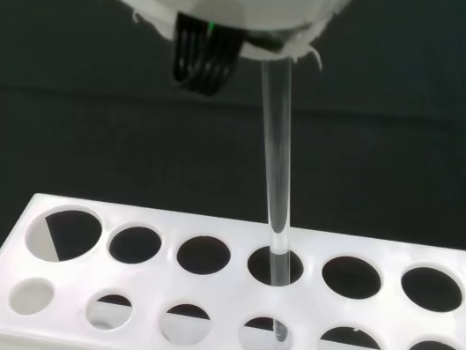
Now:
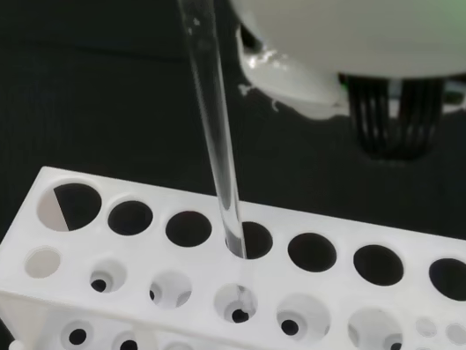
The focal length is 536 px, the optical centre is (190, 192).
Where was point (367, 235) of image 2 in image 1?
[413, 256]
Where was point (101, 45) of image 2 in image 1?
[100, 93]
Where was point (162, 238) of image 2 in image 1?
[173, 265]
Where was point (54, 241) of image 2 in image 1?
[45, 272]
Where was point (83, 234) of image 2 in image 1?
[79, 264]
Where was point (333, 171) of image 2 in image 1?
[353, 209]
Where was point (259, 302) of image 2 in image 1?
[295, 335]
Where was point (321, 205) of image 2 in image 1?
hidden
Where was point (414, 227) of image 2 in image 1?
hidden
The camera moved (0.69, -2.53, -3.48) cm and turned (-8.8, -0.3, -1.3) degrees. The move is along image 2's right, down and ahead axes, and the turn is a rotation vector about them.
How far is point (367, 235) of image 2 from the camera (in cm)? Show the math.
In image 1: (413, 256)
Lens distortion: small
Without the rotation = (413, 256) rotated by (8.8, 0.3, 1.3) degrees = (414, 178)
Disparity in y = 178 - 235 = -57 px
Pixels from centre = 178 - 192 = -14 px
Depth = (focal length × move down - pixels from centre × move ahead) / disparity = (536 × (-2.53) - (-14) × (-3.48)) / (-57) = (-1356.08 - 48.72) / (-57) = -1404.8 / (-57) = 24.6 cm
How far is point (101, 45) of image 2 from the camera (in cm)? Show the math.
In image 1: (100, 93)
Lens distortion: small
Without the rotation = (100, 93) rotated by (8.8, 0.3, 1.3) degrees = (102, 3)
Disparity in y = 3 - 45 = -42 px
Pixels from centre = 3 - 192 = -189 px
Depth = (focal length × move down - pixels from centre × move ahead) / disparity = (536 × (-2.53) - (-189) × (-3.48)) / (-42) = (-1356.08 - 657.72) / (-42) = -2013.8 / (-42) = 47.9 cm
